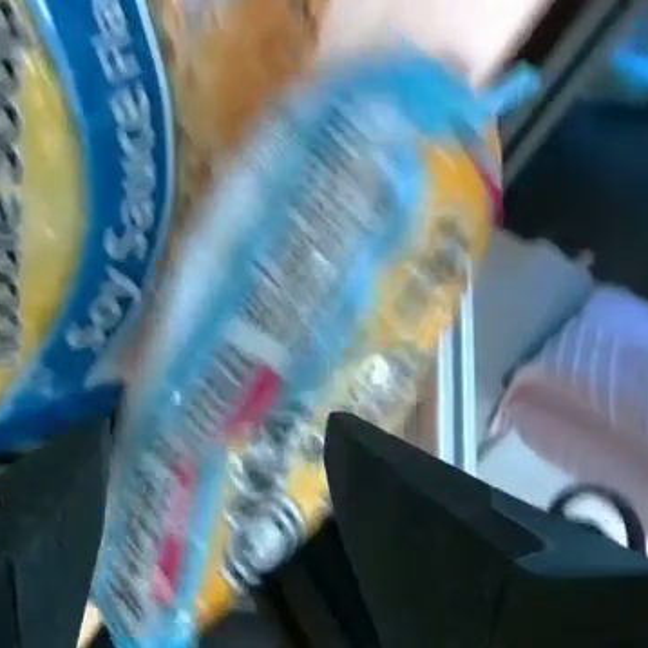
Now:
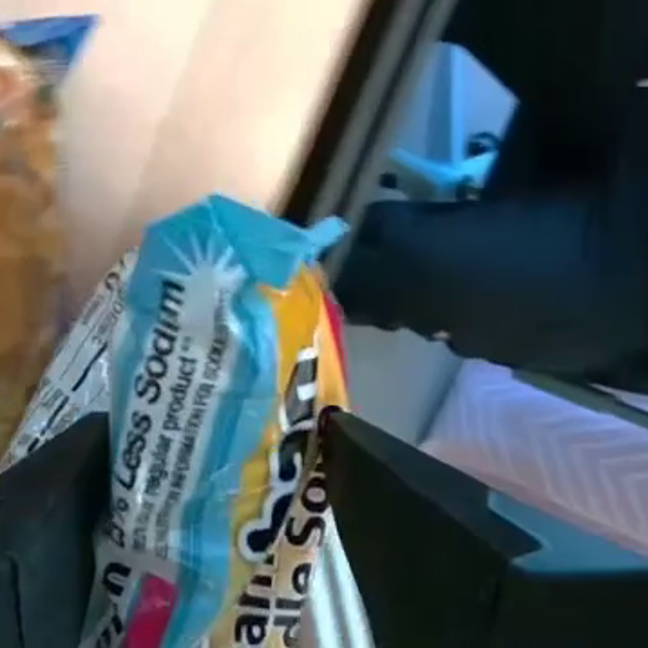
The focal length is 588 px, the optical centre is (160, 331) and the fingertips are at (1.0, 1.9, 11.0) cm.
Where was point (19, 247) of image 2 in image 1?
[271, 75]
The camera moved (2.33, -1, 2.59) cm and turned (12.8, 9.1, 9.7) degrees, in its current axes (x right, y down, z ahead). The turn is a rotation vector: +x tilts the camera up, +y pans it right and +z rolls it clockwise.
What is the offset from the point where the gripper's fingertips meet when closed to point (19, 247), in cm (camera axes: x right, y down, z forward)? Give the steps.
In image 1: (271, 75)
Lens distortion: small
Corrected for the turn = (271, 75) rotated by (-12.8, -9.1, -9.7) degrees = (142, 215)
Parallax in x = 142 − 19 = 123 px
Pixels from centre = 142 − 160 = -18 px
Depth = (focal length × move right − pixels from centre × move ahead) / parallax = (588 × 2.33 − (-18) × 2.59) / 123 = (1370.04 − (-46.62)) / 123 = 1416.66 / 123 = 11.5 cm
Right of the camera = (x − centre x) × depth / focal length = (19 − 160) × 11.5 / 588 = -2.8 cm
Down from the camera = (y − centre y) × depth / focal length = (247 − 331) × 11.5 / 588 = -1.6 cm
Offset = (right, down, depth) − fingertips = (-2.8, -1.6, 11.5) − (1.0, 1.9, 11.0) = (-3.8, -3.5, 0.5) cm
Would the fingertips close on that exact spot? no
